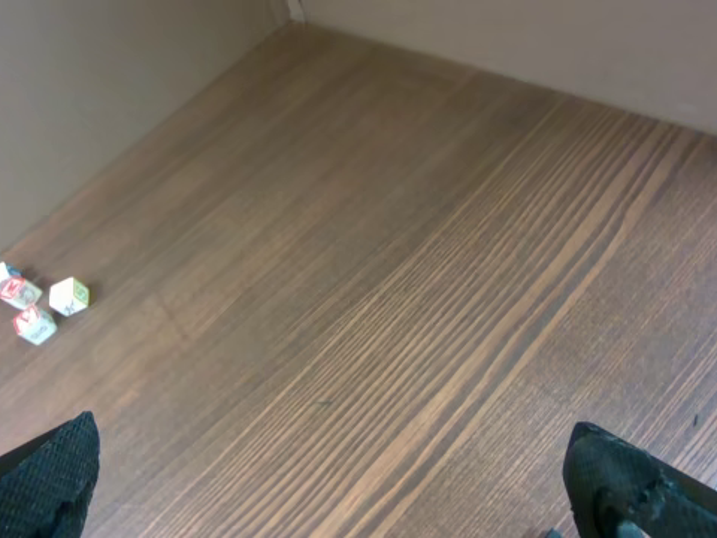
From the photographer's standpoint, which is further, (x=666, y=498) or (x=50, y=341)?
(x=50, y=341)

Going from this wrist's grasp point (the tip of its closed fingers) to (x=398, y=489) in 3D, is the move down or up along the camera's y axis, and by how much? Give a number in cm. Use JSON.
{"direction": "down", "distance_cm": 13.4}

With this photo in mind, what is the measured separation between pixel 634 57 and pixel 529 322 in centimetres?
29.6

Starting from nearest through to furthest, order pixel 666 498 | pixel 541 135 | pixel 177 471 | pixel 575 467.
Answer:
pixel 666 498 → pixel 575 467 → pixel 177 471 → pixel 541 135

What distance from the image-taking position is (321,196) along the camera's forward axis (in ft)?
1.864

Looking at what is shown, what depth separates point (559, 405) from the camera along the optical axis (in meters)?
0.379

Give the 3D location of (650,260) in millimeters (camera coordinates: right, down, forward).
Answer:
(250, -7, 428)

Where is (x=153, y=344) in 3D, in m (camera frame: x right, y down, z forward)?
(-0.221, 0.081, 0.508)

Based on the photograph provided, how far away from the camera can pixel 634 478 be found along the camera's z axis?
7.6cm

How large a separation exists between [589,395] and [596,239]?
0.486 ft

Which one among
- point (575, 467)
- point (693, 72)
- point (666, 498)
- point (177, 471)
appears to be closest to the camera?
point (666, 498)

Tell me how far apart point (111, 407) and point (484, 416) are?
0.362 meters

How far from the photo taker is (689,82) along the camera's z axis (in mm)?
477

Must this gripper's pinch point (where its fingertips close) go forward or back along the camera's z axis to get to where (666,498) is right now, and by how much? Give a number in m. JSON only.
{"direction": "back", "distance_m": 0.025}

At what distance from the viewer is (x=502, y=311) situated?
0.434 m

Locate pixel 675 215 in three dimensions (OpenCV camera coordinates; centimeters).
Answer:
(28.3, -4.7, 44.6)

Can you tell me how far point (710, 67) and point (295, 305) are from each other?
0.445m

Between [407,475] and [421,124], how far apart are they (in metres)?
0.402

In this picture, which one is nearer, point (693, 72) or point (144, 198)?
point (693, 72)

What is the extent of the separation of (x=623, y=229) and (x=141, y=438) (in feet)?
1.601

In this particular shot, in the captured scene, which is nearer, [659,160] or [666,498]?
[666,498]

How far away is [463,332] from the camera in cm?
43.1

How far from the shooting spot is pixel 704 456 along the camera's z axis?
0.340 metres

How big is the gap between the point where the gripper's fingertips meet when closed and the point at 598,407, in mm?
341

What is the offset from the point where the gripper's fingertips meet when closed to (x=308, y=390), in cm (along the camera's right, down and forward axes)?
(-4.0, 7.5, 34.0)

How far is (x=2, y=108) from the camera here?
1.935 ft

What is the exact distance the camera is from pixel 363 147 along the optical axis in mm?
598
